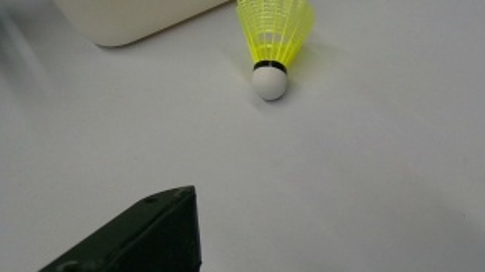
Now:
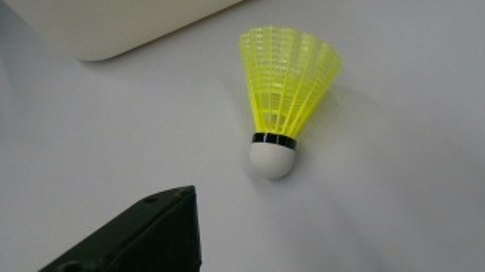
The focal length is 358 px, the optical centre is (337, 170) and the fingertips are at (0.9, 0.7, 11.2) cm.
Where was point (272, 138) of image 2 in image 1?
[268, 64]
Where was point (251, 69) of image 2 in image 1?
[248, 19]
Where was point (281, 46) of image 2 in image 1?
out of view
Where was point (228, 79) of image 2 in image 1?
[227, 48]
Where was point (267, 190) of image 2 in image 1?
[267, 110]
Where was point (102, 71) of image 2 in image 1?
[120, 54]
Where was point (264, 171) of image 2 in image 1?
[264, 89]
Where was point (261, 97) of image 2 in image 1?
[257, 37]
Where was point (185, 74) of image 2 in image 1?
[191, 49]
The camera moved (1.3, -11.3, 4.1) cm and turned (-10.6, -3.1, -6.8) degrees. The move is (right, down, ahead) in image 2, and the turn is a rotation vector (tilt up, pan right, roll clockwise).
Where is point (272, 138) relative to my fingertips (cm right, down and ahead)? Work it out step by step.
Match in image 1: (268, 64)
Lens distortion: small
With the camera's turn undone = (268, 64) rotated by (10.6, 3.1, 6.8) degrees = (301, -19)
Shift in y = -19 - 138 = -157 px
Pixels from centre = -19 - 170 = -189 px
Depth = (focal length · move down - pixels from centre · move ahead) / shift = (358 · (-11.3) - (-189) · 4.1) / (-157) = (-4045.4 - (-774.9)) / (-157) = -3270.5 / (-157) = 20.8 cm
Right of the camera = (x - centre x) · depth / focal length = (272 - 337) · 20.8 / 358 = -3.8 cm
Down from the camera = (y - centre y) · depth / focal length = (138 - 170) · 20.8 / 358 = -1.9 cm
From the fingertips = (right, down, depth) - fingertips = (-3.8, -1.9, 20.8) - (0.9, 0.7, 11.2) = (-4.7, -2.6, 9.6) cm
Between the fingers? no
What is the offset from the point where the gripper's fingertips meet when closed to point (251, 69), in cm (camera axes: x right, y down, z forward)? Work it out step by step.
Match in image 1: (248, 19)
Lens distortion: small
With the camera's turn undone = (248, 19) rotated by (10.6, 3.1, 6.8) degrees = (284, -74)
Shift in y = -74 - 69 = -143 px
Pixels from centre = -74 - 170 = -244 px
Depth = (focal length · move down - pixels from centre · move ahead) / shift = (358 · (-11.3) - (-244) · 4.1) / (-143) = (-4045.4 - (-1000.4)) / (-143) = -3045 / (-143) = 21.3 cm
Right of the camera = (x - centre x) · depth / focal length = (251 - 337) · 21.3 / 358 = -5.1 cm
Down from the camera = (y - centre y) · depth / focal length = (69 - 170) · 21.3 / 358 = -6.0 cm
From the fingertips = (right, down, depth) - fingertips = (-5.1, -6.0, 21.3) - (0.9, 0.7, 11.2) = (-6.0, -6.7, 10.1) cm
Between the fingers? no
